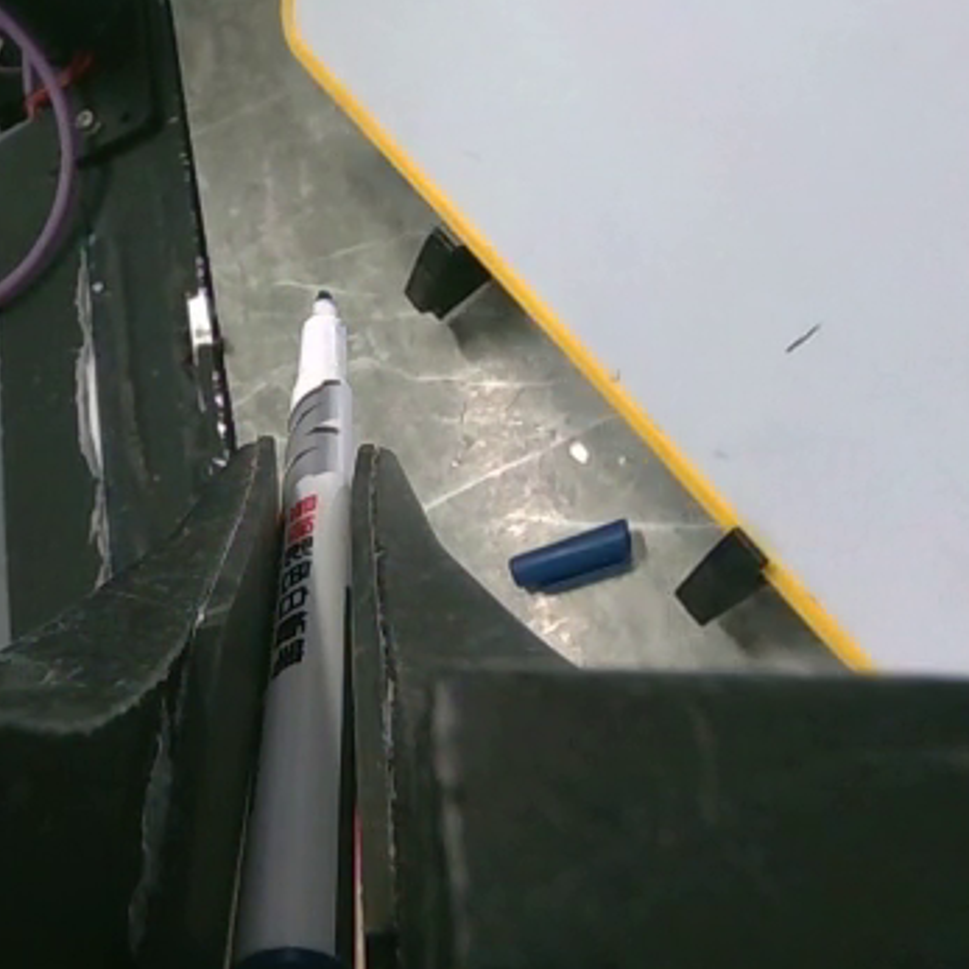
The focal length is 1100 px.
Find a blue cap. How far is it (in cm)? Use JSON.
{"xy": [598, 554], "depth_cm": 35.7}
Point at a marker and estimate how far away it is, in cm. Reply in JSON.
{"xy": [294, 917], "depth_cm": 8.7}
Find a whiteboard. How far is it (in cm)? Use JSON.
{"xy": [777, 9], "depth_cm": 28.3}
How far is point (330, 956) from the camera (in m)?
0.08
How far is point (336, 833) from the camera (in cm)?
9.5
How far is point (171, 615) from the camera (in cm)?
9.0
